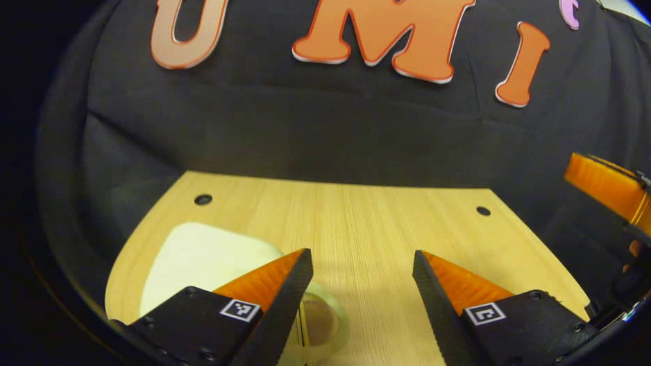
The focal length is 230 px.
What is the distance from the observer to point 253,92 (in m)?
0.46

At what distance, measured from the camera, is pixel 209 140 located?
0.55 m

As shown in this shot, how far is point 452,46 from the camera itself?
330mm

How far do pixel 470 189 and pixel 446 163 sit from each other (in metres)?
0.17

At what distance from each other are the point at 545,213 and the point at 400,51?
0.69m

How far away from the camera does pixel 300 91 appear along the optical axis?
17.62 inches

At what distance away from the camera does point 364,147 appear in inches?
21.39

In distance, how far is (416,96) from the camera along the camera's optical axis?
43.1 centimetres

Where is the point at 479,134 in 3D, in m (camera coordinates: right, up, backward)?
(0.419, 0.149, -0.488)

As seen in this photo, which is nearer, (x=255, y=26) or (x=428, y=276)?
(x=428, y=276)

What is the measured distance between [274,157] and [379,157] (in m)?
0.28

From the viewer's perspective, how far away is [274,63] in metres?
0.41

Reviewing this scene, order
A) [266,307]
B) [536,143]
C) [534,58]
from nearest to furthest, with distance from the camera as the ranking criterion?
1. [266,307]
2. [534,58]
3. [536,143]

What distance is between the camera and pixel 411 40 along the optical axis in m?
0.34

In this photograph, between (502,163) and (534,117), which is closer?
(534,117)

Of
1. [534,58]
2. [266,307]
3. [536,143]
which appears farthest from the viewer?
[536,143]

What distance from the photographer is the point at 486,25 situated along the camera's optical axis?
0.887 feet

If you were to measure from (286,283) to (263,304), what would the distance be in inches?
0.91

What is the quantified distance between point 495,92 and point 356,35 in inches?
14.84

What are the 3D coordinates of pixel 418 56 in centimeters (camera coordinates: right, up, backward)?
(18.1, 30.0, -36.1)

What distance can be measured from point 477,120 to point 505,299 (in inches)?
22.53

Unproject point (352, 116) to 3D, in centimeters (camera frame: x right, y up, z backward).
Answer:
(5.8, 17.2, -48.3)

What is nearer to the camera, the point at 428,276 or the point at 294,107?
the point at 428,276
